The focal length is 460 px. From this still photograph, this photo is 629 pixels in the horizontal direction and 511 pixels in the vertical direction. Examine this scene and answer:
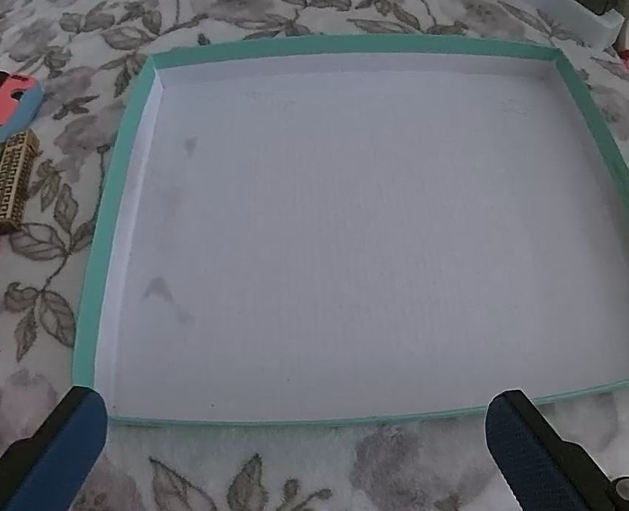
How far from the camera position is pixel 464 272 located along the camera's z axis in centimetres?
22.7

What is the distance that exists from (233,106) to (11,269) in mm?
179

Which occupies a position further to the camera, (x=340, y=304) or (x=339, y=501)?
(x=340, y=304)

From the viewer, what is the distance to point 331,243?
0.237m

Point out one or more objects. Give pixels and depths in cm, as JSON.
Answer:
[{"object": "teal-rimmed white tray", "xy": [121, 172], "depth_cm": 23.8}]

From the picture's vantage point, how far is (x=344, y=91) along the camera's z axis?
290 millimetres

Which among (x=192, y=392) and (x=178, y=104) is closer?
(x=192, y=392)

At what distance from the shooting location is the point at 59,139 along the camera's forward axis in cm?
28.9

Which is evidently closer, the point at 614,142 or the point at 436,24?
the point at 614,142

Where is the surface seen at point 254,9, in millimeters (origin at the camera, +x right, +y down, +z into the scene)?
(-49, -210, 347)

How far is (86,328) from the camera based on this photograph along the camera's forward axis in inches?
7.54

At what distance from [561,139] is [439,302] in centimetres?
15.4

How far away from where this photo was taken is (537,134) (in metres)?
0.271

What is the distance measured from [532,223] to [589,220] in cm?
4.2

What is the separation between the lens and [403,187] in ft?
0.828

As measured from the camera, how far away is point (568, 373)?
0.655 ft

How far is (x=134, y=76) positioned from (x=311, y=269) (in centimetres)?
21.4

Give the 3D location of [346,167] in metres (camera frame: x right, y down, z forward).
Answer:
(0.018, -0.051, 0.260)
